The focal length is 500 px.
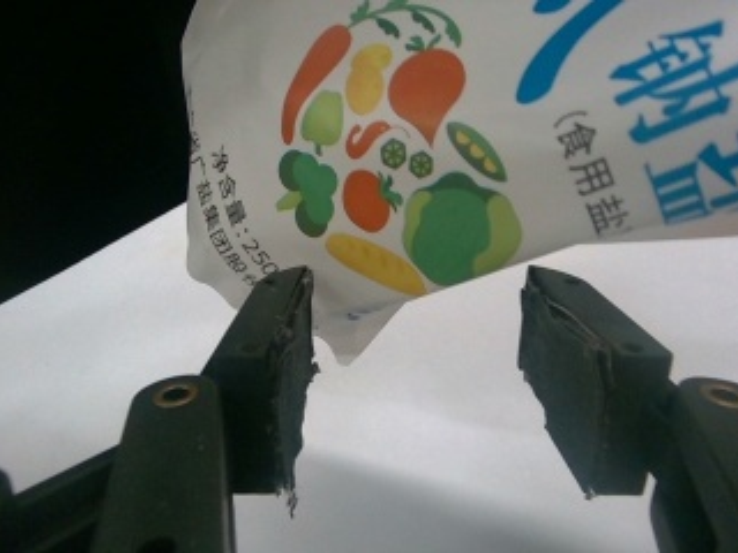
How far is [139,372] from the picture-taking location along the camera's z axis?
0.259 m

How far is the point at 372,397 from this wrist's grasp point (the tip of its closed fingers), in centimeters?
10.7

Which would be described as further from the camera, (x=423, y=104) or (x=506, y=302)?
(x=506, y=302)

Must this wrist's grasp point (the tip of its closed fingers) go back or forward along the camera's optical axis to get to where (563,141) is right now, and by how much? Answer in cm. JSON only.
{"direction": "back", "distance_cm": 3.5}

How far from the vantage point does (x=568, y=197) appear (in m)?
0.080

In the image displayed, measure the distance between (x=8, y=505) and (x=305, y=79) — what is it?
3.46 inches

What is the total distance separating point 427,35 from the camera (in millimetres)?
88

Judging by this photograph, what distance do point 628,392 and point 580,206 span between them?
0.096 ft

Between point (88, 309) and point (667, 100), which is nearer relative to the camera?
point (667, 100)

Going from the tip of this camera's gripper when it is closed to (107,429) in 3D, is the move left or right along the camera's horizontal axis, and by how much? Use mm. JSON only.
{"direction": "left", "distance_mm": 128}

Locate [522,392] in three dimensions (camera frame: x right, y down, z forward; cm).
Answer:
(6.0, 4.5, 19.4)

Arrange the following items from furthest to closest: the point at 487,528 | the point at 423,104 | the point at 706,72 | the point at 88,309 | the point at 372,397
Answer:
1. the point at 88,309
2. the point at 372,397
3. the point at 487,528
4. the point at 423,104
5. the point at 706,72

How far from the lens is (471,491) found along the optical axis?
162mm

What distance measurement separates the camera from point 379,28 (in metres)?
0.093

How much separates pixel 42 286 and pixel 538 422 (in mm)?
375

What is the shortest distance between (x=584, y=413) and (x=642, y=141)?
42 millimetres

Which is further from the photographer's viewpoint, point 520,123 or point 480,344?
point 480,344

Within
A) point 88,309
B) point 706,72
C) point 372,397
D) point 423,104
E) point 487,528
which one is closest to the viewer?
point 706,72

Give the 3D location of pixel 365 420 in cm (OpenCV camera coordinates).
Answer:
(-0.1, 5.7, 19.9)

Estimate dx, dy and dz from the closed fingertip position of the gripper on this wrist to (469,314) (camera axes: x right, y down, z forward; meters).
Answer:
(0.039, 0.012, 0.133)

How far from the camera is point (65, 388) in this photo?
0.260 meters

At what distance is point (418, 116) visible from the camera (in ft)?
0.297

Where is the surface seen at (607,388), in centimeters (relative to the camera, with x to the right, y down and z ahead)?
(3.4, 1.6, 7.1)

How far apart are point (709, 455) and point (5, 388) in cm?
32.2

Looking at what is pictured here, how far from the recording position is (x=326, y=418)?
0.669 ft

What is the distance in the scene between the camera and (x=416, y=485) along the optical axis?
169mm

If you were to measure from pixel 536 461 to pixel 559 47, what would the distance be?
0.136 metres
